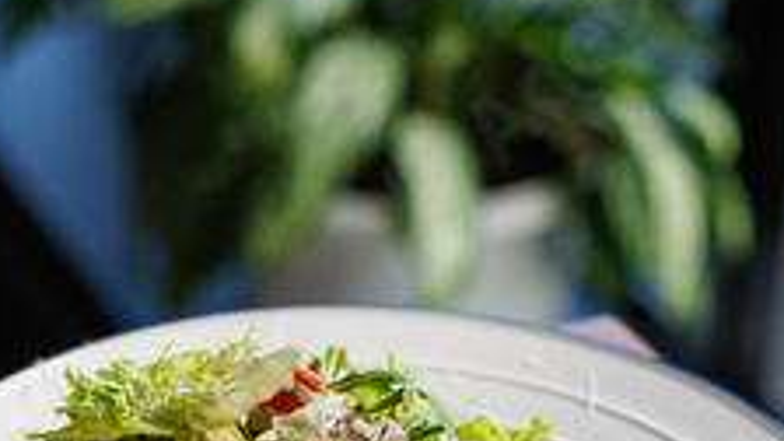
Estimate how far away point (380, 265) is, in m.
1.186
